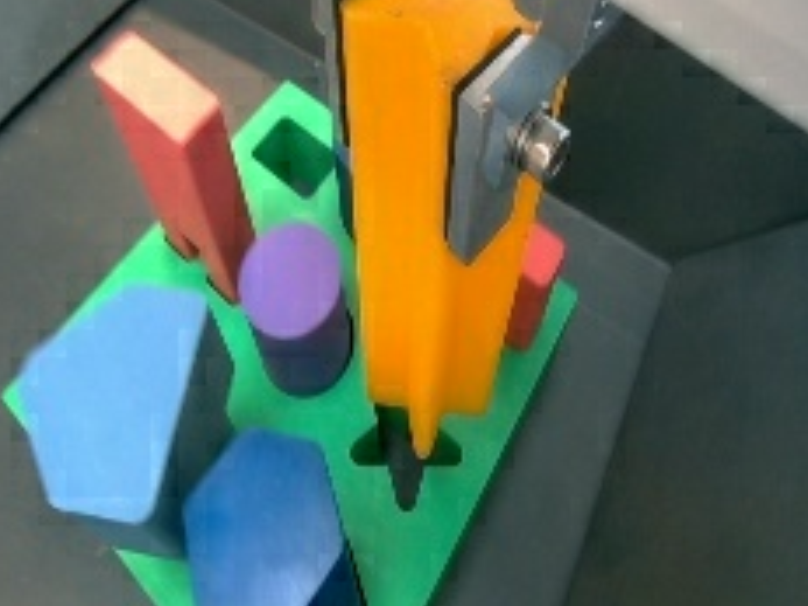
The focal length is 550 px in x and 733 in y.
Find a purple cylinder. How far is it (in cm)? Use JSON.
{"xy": [292, 285], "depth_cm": 26.0}
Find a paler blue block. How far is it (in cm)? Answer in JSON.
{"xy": [124, 404], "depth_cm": 18.1}
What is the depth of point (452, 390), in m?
0.214
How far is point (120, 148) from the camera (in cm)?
43.3
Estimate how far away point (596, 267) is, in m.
0.379
